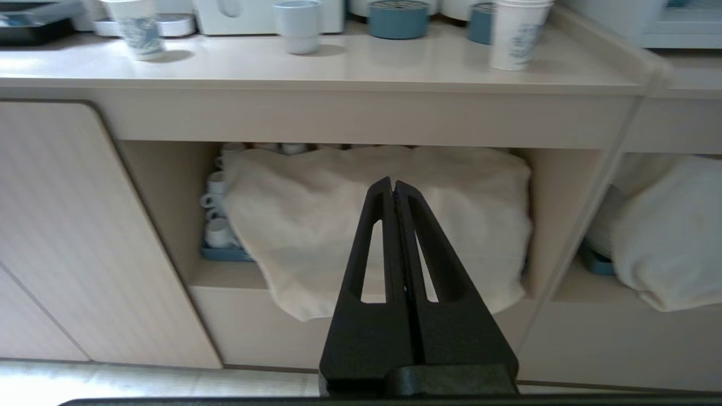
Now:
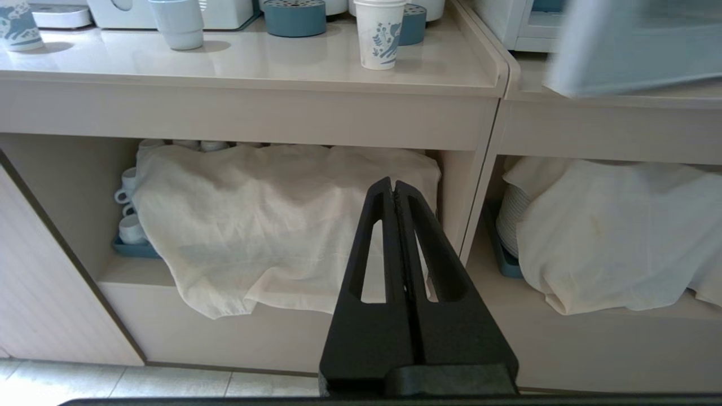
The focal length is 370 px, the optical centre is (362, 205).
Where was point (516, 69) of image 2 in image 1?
[667, 66]
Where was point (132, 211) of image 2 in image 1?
[216, 215]
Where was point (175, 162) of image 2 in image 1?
[263, 165]
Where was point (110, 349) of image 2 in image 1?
[189, 352]
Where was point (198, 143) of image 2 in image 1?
[279, 146]
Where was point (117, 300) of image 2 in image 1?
[204, 304]
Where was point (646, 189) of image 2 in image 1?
out of view
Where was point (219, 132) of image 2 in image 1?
[347, 135]
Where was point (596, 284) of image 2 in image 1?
[694, 281]
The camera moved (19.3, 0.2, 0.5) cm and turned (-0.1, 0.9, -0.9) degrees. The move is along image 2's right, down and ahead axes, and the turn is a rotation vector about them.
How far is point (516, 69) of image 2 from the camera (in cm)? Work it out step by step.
Same point in image 1: (667, 66)
Lens distortion: small
Without the rotation = (667, 66) rotated by (0.1, -0.9, 0.9) degrees = (660, 72)
Parallax in x = 660 − 516 = 144 px
Pixels from centre = 660 − 362 = 298 px
Depth = (focal length × move right − pixels from centre × move ahead) / parallax = (370 × 19.3 − 298 × 0.5) / 144 = (7141 − 149) / 144 = 6992 / 144 = 48.6 cm
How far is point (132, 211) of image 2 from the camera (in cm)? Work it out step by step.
Same point in image 1: (216, 215)
Lens distortion: small
Without the rotation = (216, 215) rotated by (0.1, -0.9, 0.9) degrees = (209, 212)
Parallax in x = 209 − 132 = 77 px
Pixels from centre = 209 − 362 = -153 px
Depth = (focal length × move right − pixels from centre × move ahead) / parallax = (370 × 19.3 − (-153) × 0.5) / 77 = (7141 − (-76.5)) / 77 = 7217.5 / 77 = 93.7 cm
